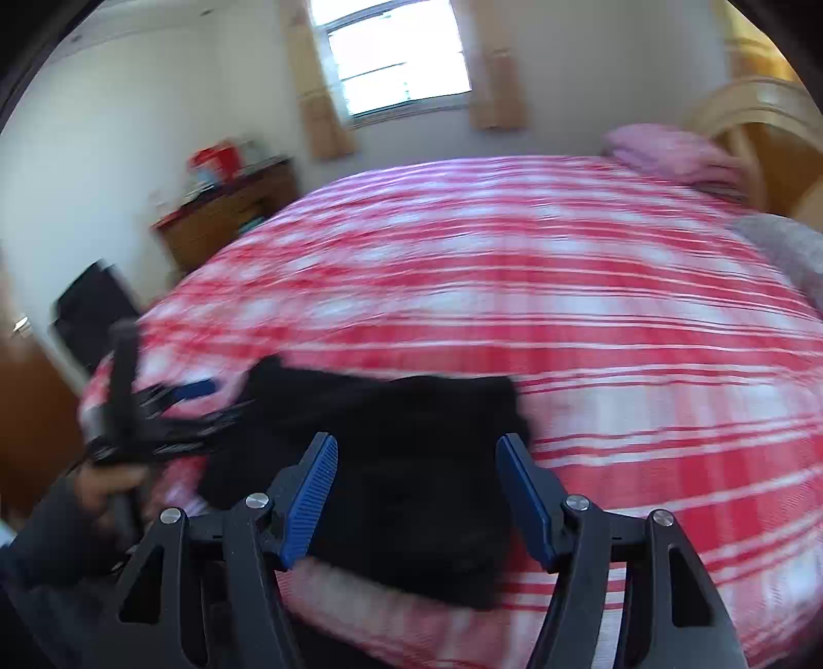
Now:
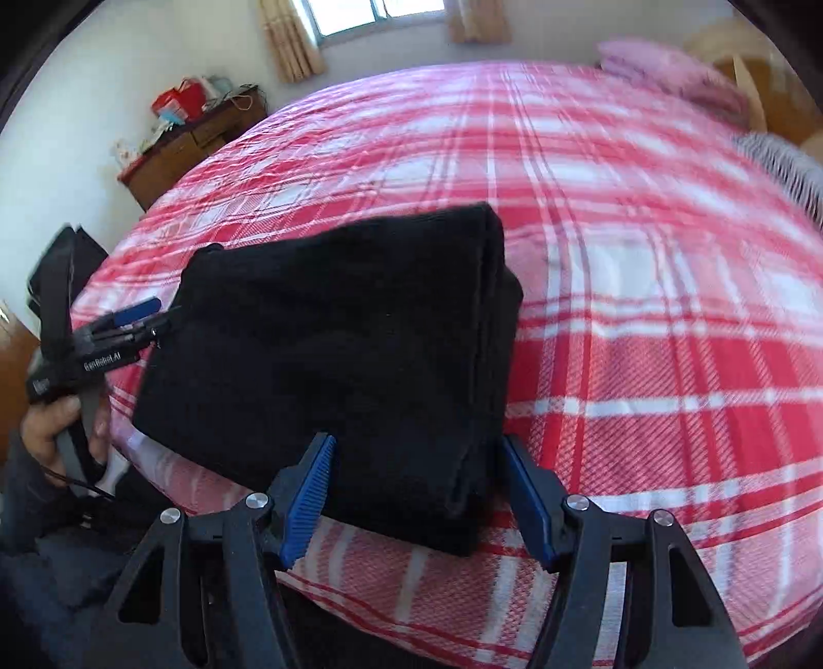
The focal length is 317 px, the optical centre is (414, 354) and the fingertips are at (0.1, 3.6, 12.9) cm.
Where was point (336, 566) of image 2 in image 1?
[398, 623]
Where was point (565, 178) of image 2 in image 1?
[575, 312]
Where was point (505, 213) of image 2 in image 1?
[522, 355]
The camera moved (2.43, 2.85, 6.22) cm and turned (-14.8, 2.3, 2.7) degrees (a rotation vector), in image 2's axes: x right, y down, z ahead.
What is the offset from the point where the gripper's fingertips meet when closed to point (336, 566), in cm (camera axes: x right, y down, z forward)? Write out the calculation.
In image 1: (398, 623)
Lens distortion: too large to triangulate
Estimated depth ≈ 11.7 cm
Right of the camera ≈ -3.6 cm
Down from the camera ≈ 9.6 cm
From the fingertips = (right, down, depth) - fingertips = (-3.6, 9.6, 11.7) - (0.1, 3.6, 12.9) = (-3.7, 6.0, -1.2) cm
Would closing now pinch that exact spot? no
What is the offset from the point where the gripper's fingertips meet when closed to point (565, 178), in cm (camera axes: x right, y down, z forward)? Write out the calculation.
In image 1: (575, 312)
Lens distortion: too large to triangulate
Estimated depth ≈ 22.6 cm
Right of the camera ≈ 13.4 cm
Down from the camera ≈ -15.6 cm
From the fingertips = (right, down, depth) - fingertips = (13.4, -15.6, 22.6) - (0.1, 3.6, 12.9) = (13.3, -19.2, 9.7) cm
Would closing now pinch that exact spot? no
